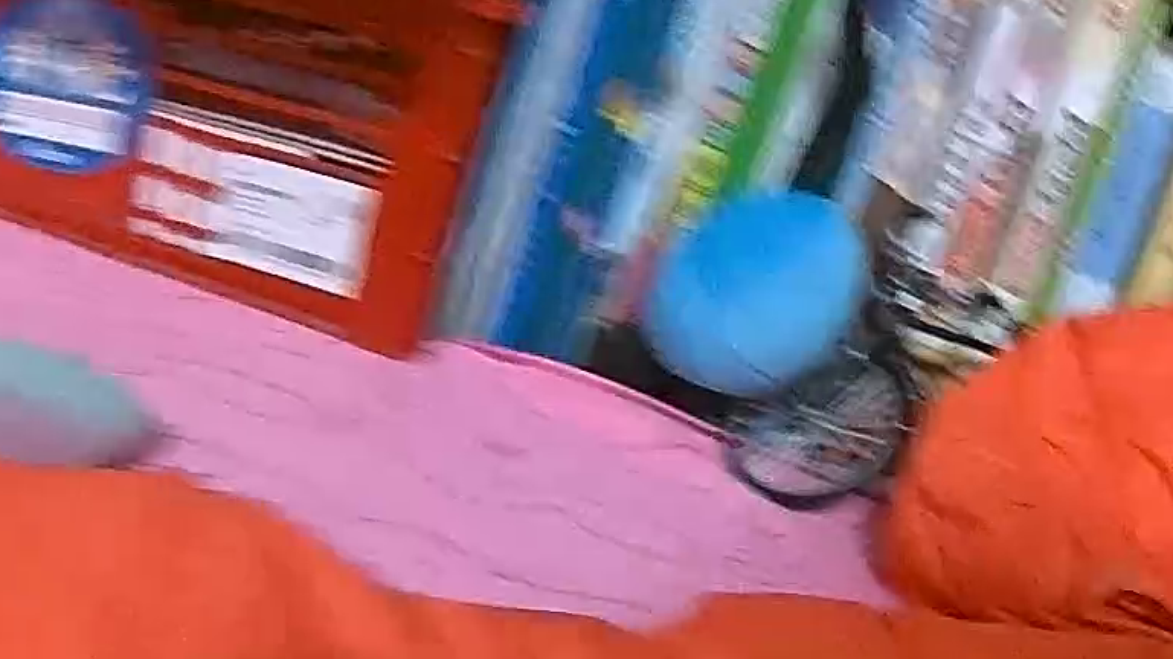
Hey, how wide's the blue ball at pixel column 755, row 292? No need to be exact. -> 8 centimetres
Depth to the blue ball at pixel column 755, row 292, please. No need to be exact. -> 37 centimetres
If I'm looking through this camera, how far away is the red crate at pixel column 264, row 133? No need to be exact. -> 38 centimetres
